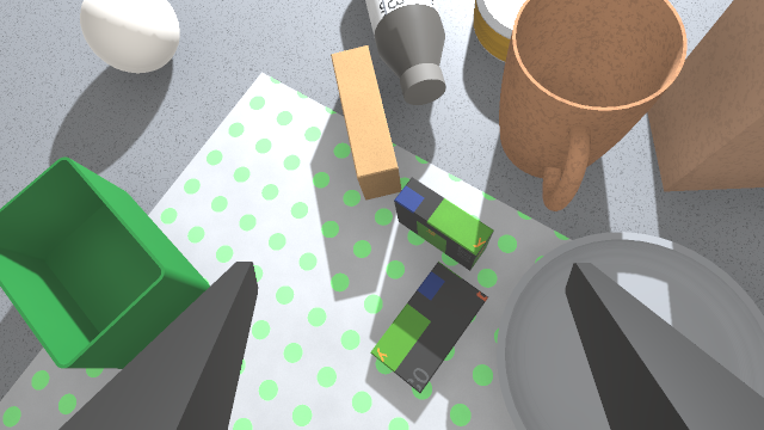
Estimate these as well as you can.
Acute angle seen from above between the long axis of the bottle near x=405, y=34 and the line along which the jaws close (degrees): 78°
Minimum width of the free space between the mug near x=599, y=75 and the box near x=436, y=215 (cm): 3.4cm
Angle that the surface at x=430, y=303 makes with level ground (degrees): 0°
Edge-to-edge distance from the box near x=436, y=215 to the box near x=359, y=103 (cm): 1.1cm
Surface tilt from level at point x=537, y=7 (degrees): 90°
